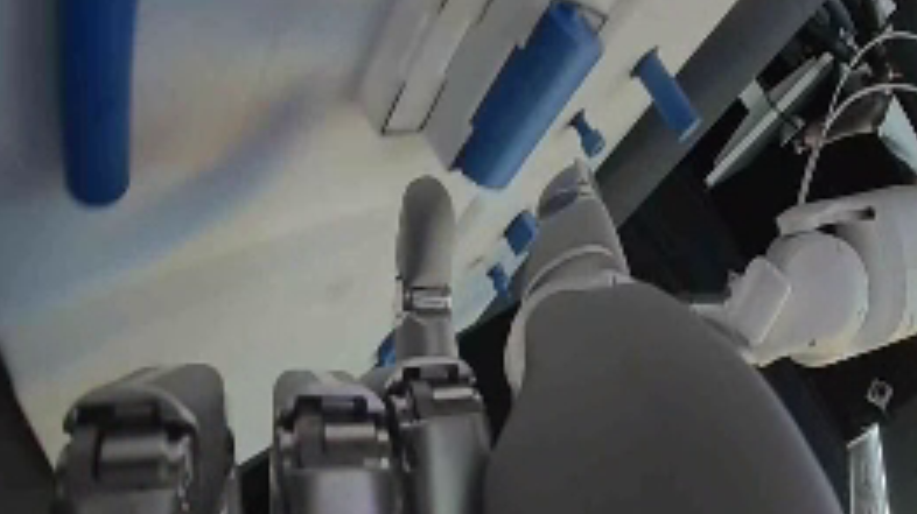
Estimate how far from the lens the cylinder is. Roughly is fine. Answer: 0.14 m
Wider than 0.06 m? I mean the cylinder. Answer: nope
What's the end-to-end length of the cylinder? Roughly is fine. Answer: 0.06 m
